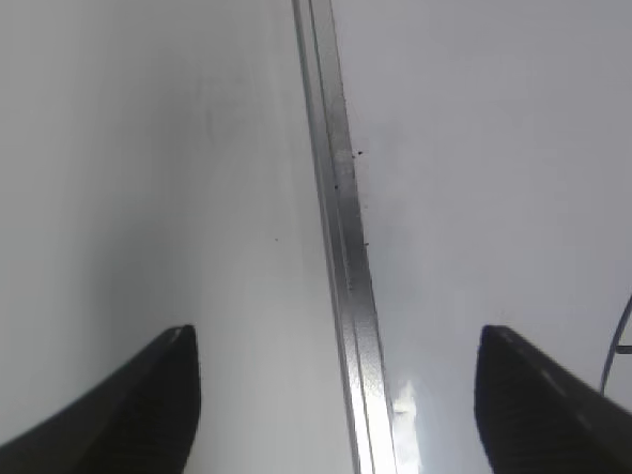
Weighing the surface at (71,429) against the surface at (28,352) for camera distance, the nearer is the surface at (71,429).
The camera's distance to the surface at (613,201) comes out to 0.26 m.
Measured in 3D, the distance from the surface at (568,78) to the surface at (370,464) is 0.21 m.
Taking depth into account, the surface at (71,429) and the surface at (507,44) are 0.26 m apart.
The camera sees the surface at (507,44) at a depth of 0.27 m.
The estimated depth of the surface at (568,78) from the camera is 0.27 m.
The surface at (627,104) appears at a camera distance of 0.27 m.
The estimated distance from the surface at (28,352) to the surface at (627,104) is 0.32 m.
